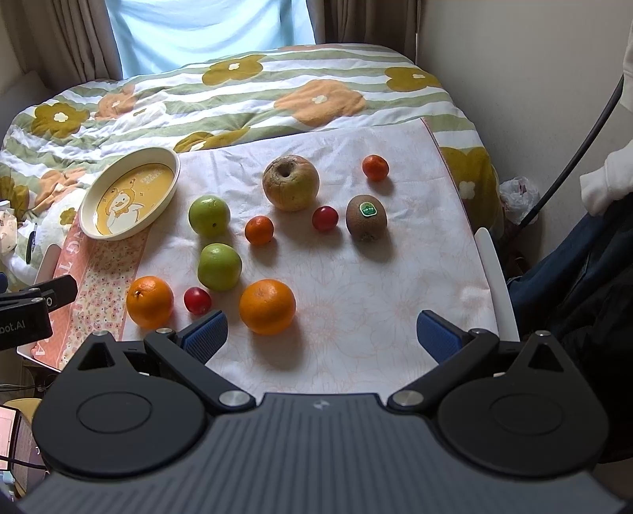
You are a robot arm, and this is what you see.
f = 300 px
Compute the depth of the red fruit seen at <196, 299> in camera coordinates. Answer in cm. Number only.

30.4

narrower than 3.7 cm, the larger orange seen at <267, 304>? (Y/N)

N.

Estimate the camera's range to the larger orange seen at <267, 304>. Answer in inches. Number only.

10.9

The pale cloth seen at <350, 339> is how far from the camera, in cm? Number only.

29.6

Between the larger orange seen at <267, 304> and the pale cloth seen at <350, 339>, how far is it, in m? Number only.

0.095

